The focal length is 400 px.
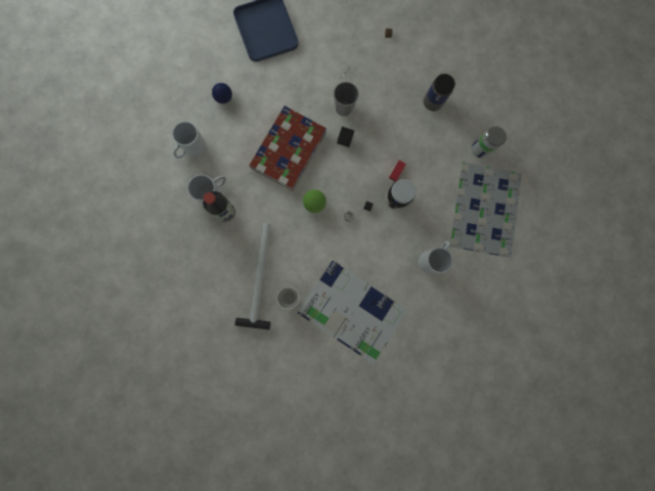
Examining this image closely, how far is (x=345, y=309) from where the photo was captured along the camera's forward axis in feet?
4.230

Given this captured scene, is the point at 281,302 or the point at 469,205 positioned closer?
the point at 281,302

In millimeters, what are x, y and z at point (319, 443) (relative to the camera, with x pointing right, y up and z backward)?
(-24, -620, -1241)

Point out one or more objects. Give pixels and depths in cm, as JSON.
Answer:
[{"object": "mug", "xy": [186, 136], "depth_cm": 132.6}, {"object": "cup", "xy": [345, 97], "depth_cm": 134.5}, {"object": "book", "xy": [288, 147], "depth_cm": 130.6}, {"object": "hammer", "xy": [258, 286], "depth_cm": 126.2}]

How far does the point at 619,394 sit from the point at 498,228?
661 millimetres

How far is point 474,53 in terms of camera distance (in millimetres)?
1405

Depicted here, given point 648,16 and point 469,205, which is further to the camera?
point 648,16

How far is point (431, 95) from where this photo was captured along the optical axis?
50.93 inches

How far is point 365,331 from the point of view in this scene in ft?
4.212

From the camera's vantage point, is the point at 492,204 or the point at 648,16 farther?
the point at 648,16

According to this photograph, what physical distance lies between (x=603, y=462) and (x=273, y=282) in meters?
1.203

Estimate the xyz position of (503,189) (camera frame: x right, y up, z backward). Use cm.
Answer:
(60.0, 19.1, -135.4)

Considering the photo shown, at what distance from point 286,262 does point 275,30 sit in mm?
813

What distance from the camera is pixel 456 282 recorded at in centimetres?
131.3

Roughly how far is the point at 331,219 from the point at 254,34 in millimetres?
703

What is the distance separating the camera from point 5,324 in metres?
1.245

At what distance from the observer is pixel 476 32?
141.4 centimetres

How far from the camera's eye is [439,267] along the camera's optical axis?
1.312 m
